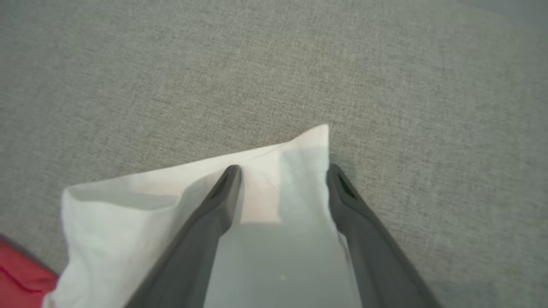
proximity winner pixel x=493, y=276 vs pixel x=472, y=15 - pixel x=493, y=276
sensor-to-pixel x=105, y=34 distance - 12.3 cm
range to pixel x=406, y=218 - 10.1 cm
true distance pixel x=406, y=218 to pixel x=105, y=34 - 19.7 cm
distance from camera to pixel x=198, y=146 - 10.8 cm
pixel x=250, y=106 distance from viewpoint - 11.2 cm
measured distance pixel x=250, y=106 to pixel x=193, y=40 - 5.4 cm
